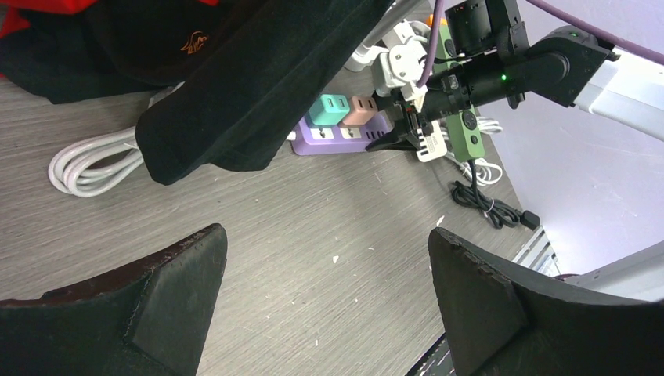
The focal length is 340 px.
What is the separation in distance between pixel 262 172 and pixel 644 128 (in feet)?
1.31

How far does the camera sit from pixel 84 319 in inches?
2.48

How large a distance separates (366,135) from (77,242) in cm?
36.2

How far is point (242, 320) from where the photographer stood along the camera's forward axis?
0.37 m

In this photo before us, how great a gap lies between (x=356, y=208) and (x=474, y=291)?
15.53 inches

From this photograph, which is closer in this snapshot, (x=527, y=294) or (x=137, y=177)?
(x=527, y=294)

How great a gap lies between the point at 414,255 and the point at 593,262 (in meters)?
0.49

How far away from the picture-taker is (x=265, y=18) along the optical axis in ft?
0.41

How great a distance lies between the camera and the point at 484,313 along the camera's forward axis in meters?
0.09

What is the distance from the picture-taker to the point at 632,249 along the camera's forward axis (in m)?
0.67

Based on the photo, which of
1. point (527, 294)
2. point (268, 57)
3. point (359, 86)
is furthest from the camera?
point (359, 86)

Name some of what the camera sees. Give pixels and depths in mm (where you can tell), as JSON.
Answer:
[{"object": "coiled white cable", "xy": [86, 160]}, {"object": "strip", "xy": [329, 143], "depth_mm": 447}]

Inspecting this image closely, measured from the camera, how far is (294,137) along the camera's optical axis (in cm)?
44.0

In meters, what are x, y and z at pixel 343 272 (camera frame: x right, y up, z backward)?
(0.016, -0.110, -0.454)

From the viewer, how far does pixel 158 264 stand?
94 mm

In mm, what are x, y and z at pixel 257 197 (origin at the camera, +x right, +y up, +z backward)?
(-91, -8, -413)

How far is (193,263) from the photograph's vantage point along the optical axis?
0.11 metres

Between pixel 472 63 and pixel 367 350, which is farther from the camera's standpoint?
pixel 367 350
